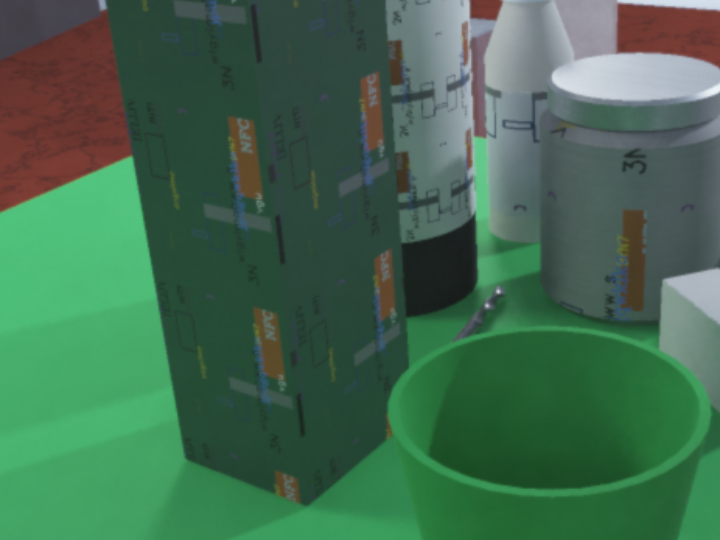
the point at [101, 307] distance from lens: 60.1 cm
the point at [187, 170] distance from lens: 39.6 cm
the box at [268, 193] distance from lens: 37.7 cm
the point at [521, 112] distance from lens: 60.4 cm
